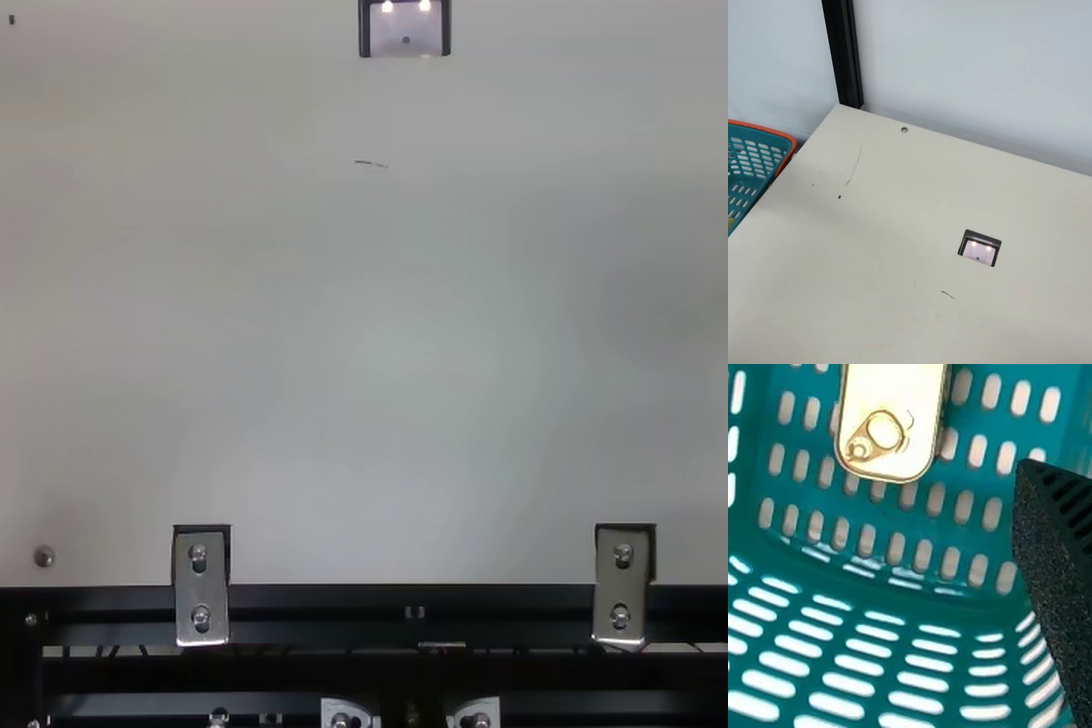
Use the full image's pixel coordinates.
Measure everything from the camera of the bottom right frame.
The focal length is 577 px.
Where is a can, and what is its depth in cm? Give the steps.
Location: (899, 370)
Edges: (841, 380), (946, 394)
Size in the image = √((946 − 841)² + (394 − 380)²) = 106 px
True size ≈ 5.9 cm
Distance = focal length × true size ÷ size in the image = 577 × 5.9 ÷ 106 = 32.1 cm
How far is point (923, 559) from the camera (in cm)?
37.6
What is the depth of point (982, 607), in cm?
36.7
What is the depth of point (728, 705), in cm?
25.4
